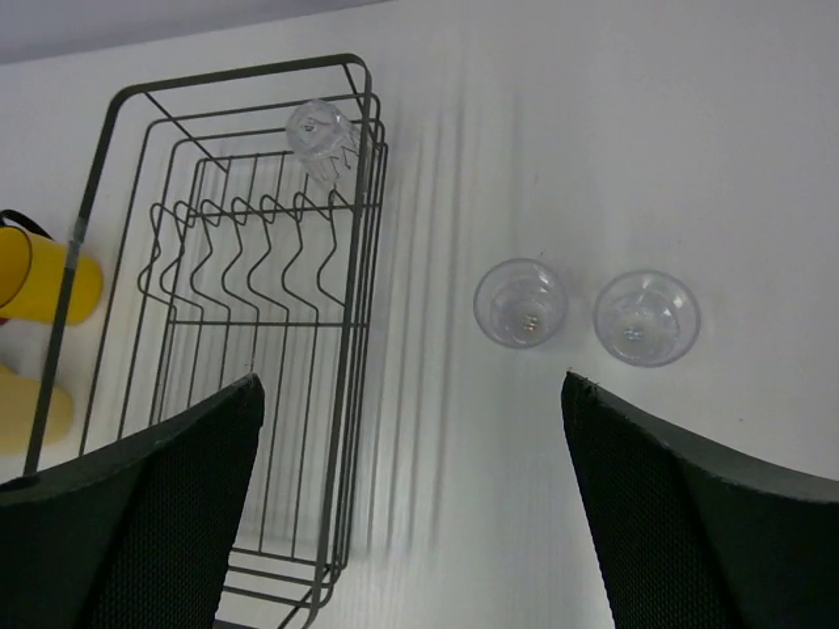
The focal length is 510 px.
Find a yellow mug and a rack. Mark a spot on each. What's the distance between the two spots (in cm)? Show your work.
Yellow mug: pixel (30, 256), depth ~ 47.7 cm
Rack: pixel (243, 262), depth ~ 50.0 cm
Difference across the image ~ 19.4 cm
Depth difference = 50.0 - 47.7 = 2.3 cm
Distance = sqrt(difference across the image**2 + depth difference**2) = sqrt(19.4**2 + 2.3**2) = 19.5 cm
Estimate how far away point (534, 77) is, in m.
0.461
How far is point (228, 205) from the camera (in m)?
0.523
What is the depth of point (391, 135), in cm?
49.0
